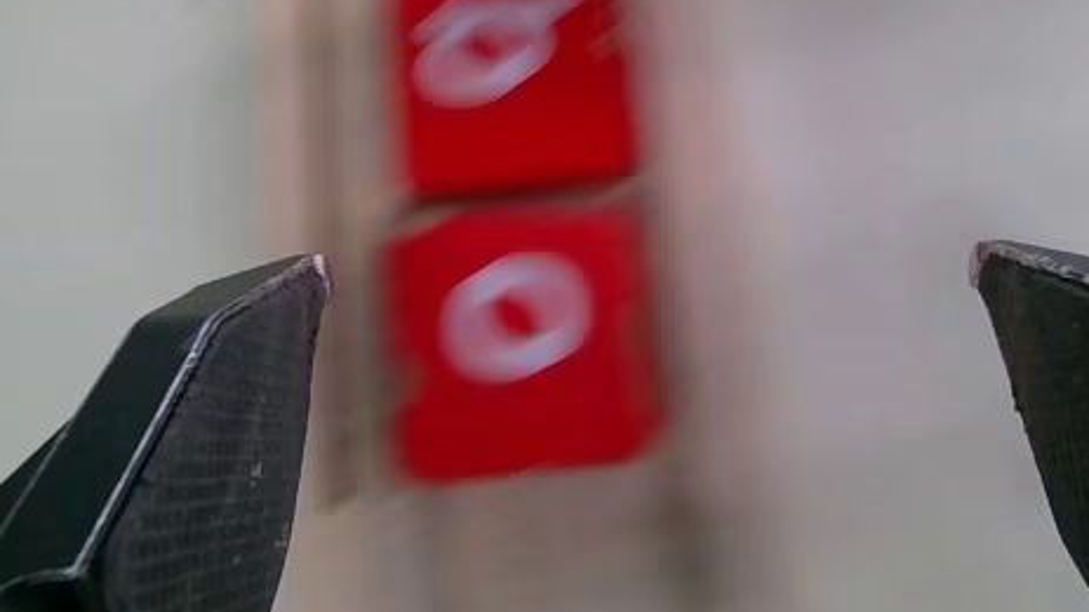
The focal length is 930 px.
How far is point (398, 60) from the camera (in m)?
0.12
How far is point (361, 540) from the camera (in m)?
0.11
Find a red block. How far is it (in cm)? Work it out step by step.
Pixel: (523, 307)
Endpoints: (504, 209), (534, 469)
Span in pixels = sqrt((534 - 504)^2 + (469 - 209)^2) = 262 px
Real span ≈ 3.1 cm
Distance = focal length * real span / span in pixels = 930 * 3.1 / 262 = 11.0 cm
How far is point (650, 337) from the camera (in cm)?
11.6
